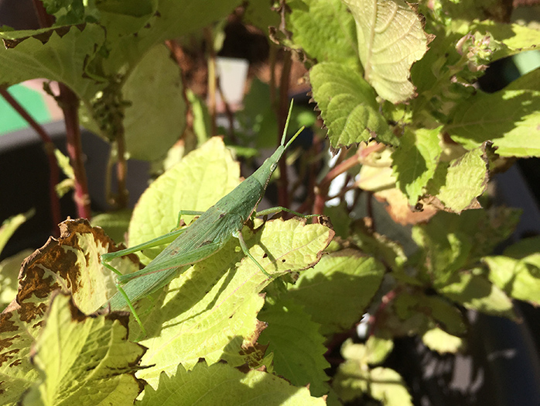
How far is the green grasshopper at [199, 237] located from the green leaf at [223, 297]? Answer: Roughly 2.3 cm.
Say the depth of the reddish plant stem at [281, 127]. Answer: Roughly 17.1 cm.
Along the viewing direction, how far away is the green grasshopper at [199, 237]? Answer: Roughly 12.4 cm.
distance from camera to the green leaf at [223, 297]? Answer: Roughly 10.4 cm.
